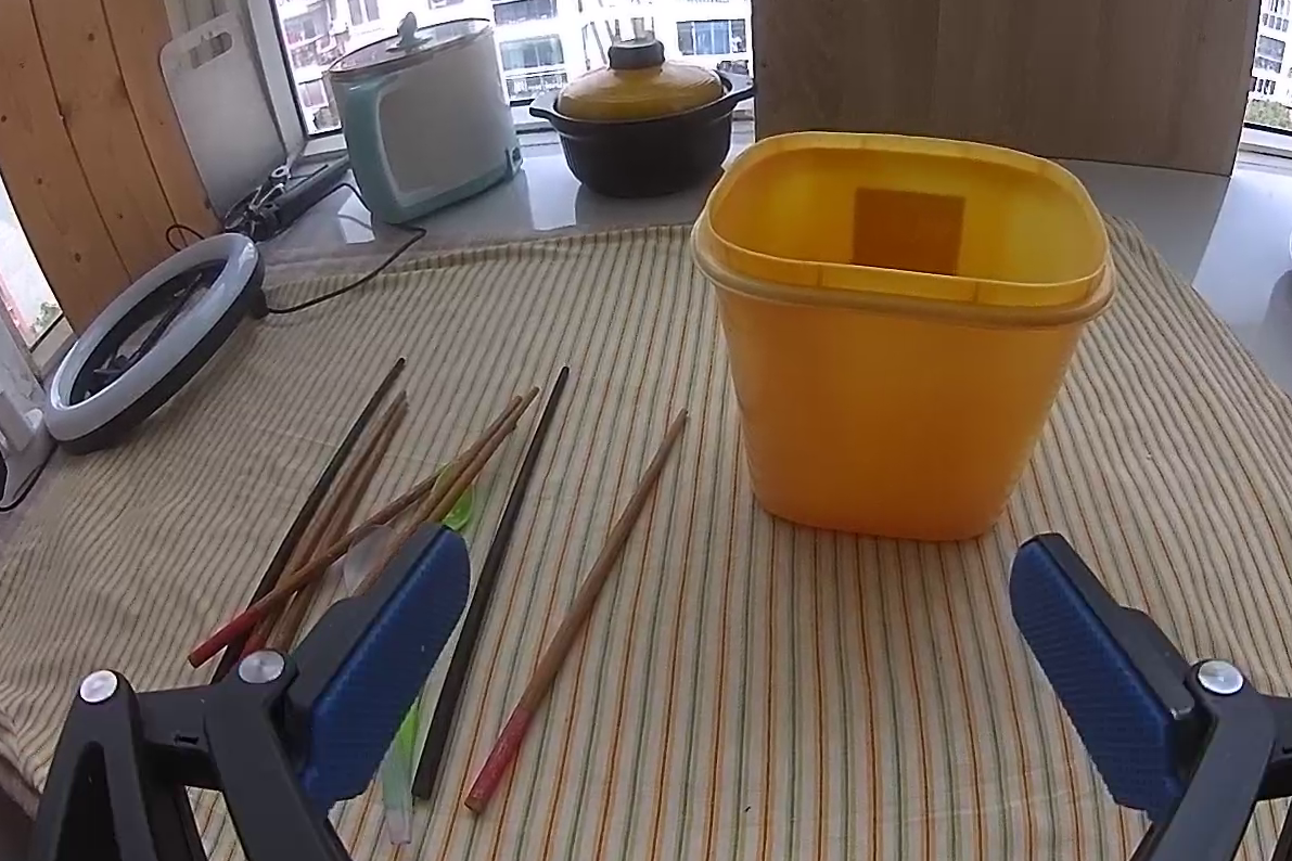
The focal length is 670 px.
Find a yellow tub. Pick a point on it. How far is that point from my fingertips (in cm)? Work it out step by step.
Where the fingertips would meet: at (740, 520), depth ≈ 12.9 cm
Yellow tub: at (906, 290), depth ≈ 18.6 cm
Ahead = object depth - fingertip depth = 18.6 - 12.9 = 5.7 cm
Right of the fingertips ≈ 4.8 cm
Down from the fingertips ≈ -5.0 cm
Total distance = √(ahead² + right² + down²) = √(5.7² + 4.8² + (-5.0)²) = 9.0 cm
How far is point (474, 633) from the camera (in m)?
0.246
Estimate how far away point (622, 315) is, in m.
0.418
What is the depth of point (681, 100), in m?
0.518
